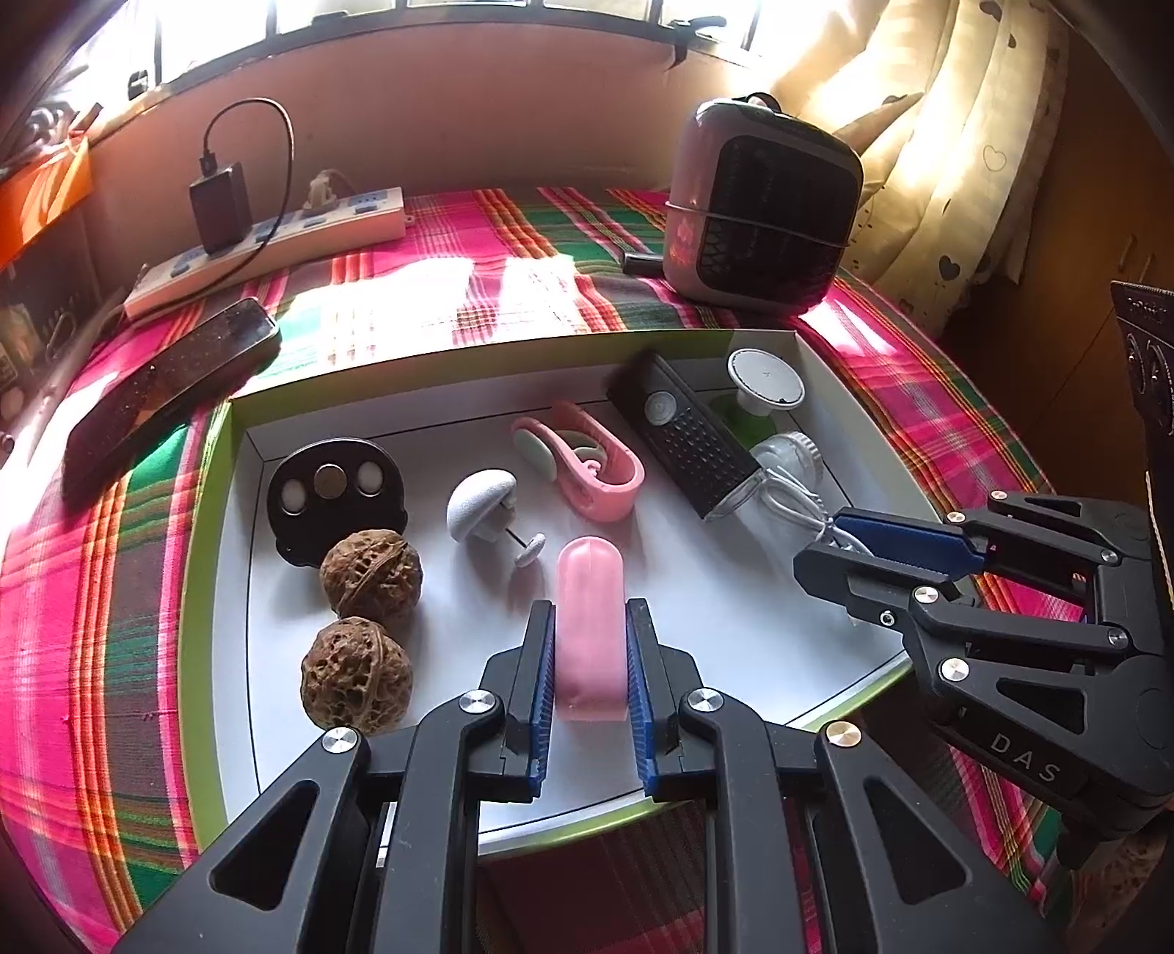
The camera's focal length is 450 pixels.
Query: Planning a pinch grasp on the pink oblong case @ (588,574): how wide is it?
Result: 0.017 m.
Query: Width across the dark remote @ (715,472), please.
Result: 0.026 m.
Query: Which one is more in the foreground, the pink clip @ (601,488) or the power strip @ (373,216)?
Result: The pink clip.
